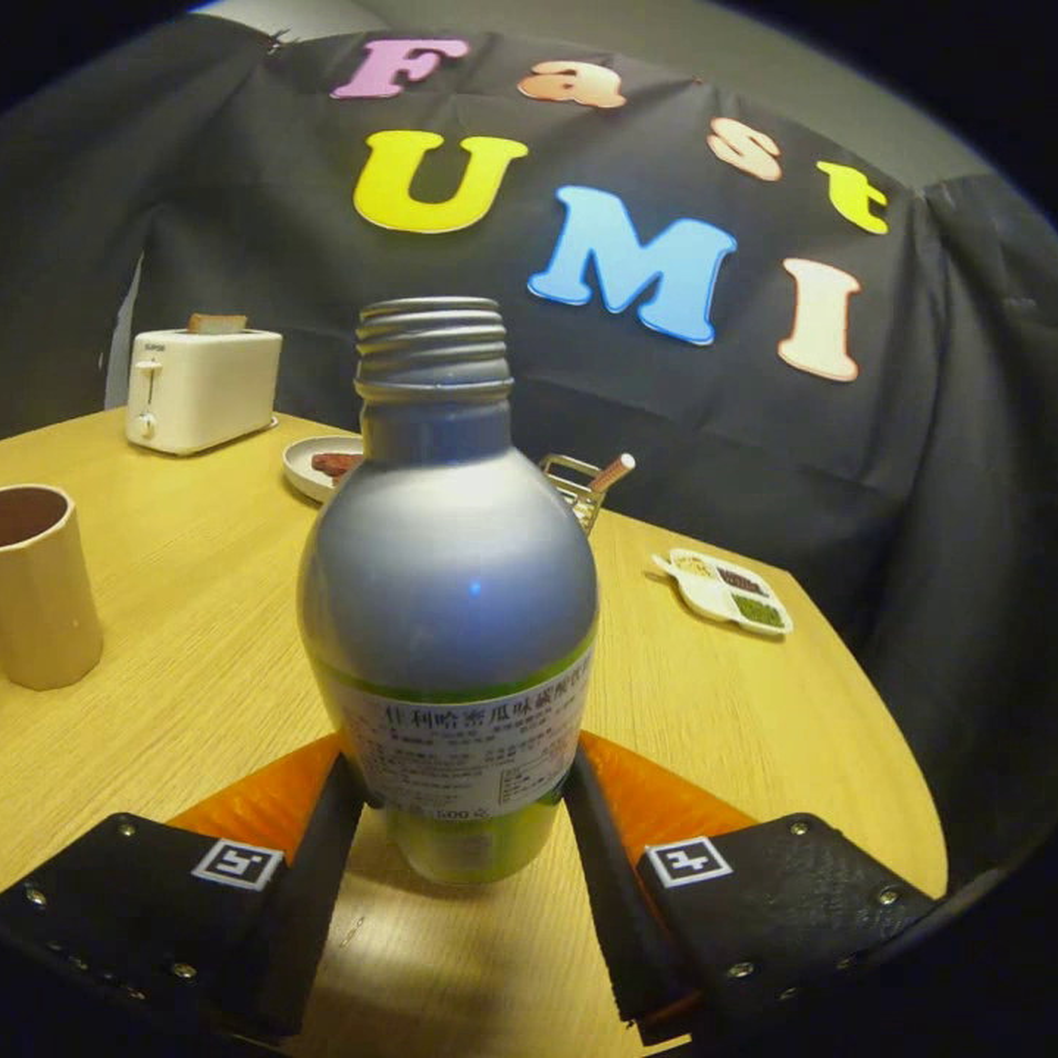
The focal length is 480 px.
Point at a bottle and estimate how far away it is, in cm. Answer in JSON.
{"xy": [447, 563], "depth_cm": 7.5}
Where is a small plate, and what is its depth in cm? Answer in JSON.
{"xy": [316, 487], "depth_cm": 46.0}
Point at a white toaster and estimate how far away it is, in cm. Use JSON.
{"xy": [204, 369], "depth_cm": 47.5}
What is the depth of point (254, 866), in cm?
6.3
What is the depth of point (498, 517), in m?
0.079
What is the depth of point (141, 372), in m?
0.440
